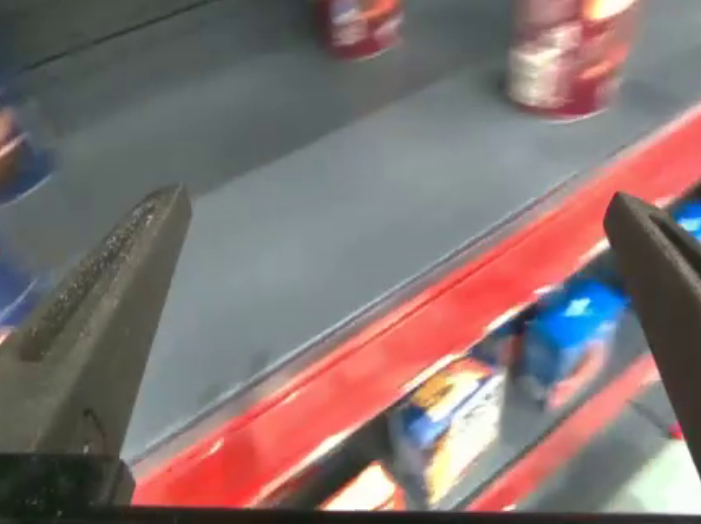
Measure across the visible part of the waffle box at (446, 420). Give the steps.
Physical size ≈ 13.7 cm
Opposite edges: (402, 472), (495, 365)
Size in pixels = sqrt((495 - 402)^2 + (472 - 365)^2) = 142 px
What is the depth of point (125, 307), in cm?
9.2
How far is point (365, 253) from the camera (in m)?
0.285
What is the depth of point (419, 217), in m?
0.300
